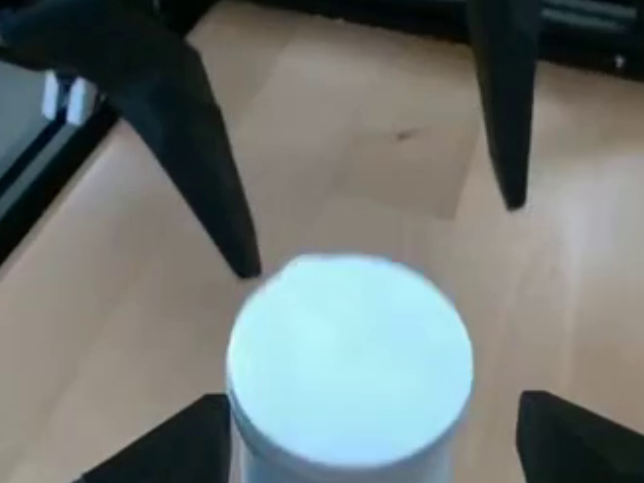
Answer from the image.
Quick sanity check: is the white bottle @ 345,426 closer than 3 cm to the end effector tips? Yes
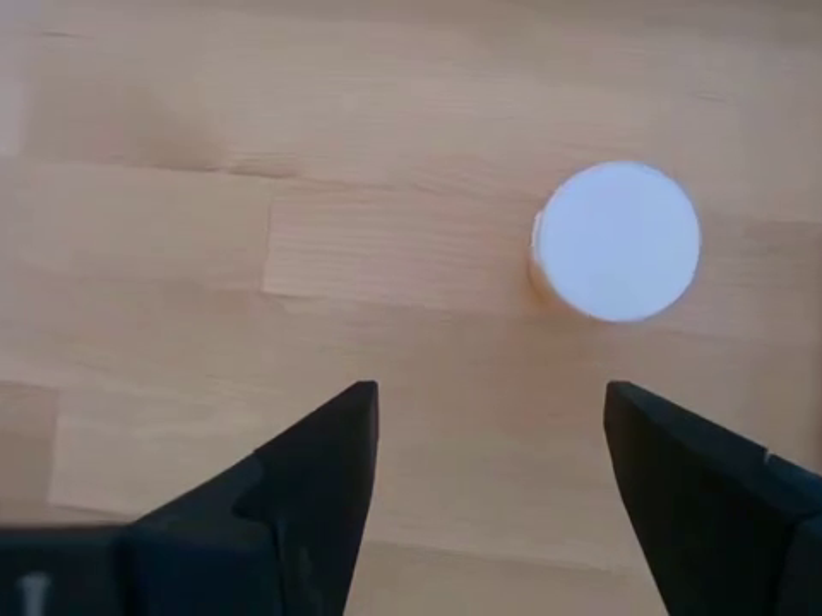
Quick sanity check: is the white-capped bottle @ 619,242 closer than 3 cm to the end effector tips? No
